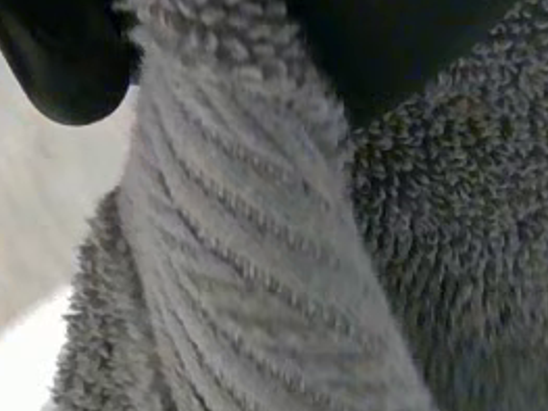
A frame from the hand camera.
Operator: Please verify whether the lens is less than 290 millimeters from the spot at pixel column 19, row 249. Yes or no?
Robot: no
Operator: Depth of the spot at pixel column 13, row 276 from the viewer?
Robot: Roughly 616 millimeters.
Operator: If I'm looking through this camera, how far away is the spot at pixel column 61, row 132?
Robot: Estimated at 609 millimeters.
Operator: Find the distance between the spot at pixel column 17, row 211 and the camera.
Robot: Maybe 609 millimeters.
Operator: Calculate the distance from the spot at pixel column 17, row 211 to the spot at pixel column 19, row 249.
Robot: That's roughly 29 millimeters.
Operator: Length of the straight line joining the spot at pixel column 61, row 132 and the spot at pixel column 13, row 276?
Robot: approx 117 millimeters
